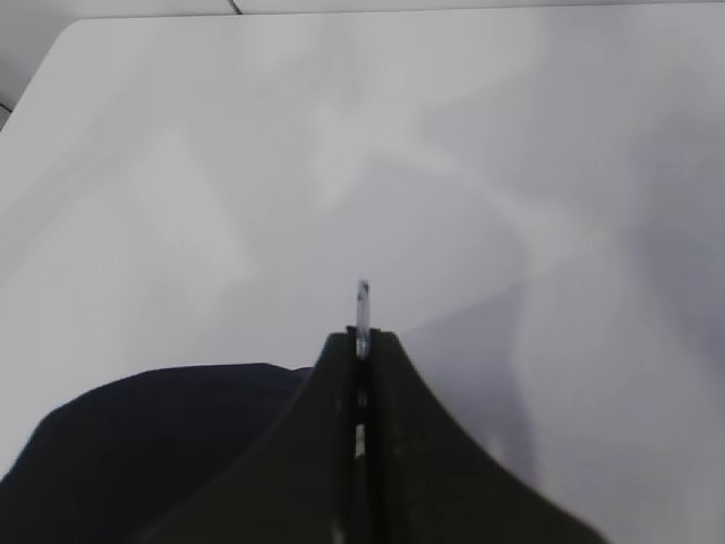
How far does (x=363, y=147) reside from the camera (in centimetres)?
43.4

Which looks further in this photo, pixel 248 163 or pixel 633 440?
pixel 248 163

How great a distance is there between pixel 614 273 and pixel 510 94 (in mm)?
152

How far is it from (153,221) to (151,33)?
0.243m

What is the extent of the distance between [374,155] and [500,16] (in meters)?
0.146

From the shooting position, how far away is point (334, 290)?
39.2 centimetres

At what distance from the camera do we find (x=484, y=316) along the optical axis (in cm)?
34.6

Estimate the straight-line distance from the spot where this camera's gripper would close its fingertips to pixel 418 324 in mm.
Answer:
243

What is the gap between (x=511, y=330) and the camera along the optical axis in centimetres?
33.6

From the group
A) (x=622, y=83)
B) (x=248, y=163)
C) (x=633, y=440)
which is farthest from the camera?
(x=248, y=163)

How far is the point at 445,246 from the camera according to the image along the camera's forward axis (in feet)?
1.229

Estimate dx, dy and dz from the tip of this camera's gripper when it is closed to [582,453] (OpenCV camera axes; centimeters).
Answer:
(11.7, 8.3, 17.8)

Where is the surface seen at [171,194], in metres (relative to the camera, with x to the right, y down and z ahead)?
(-0.170, -0.050, 0.489)

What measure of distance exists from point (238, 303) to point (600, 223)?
0.844ft

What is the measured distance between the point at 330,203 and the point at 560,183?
16.6 cm

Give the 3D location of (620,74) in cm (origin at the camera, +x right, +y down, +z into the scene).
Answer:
(17.1, -11.9, 37.5)

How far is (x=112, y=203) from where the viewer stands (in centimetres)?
51.2

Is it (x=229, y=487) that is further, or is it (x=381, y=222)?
(x=381, y=222)

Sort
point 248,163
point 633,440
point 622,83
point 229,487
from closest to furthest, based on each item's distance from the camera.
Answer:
point 229,487 → point 633,440 → point 622,83 → point 248,163

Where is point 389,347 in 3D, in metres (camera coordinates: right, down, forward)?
(0.005, 0.019, 0.107)

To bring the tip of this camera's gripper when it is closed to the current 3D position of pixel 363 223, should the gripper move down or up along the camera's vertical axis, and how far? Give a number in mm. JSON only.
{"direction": "up", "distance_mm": 46}

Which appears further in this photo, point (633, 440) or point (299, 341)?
point (299, 341)

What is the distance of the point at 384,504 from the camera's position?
0.070 meters

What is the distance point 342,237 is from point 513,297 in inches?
5.19

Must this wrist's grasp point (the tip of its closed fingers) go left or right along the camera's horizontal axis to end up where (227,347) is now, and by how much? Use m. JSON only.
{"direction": "left", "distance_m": 0.099}

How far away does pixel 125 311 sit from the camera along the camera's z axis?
1.485 feet

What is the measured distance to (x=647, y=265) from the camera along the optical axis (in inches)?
12.70
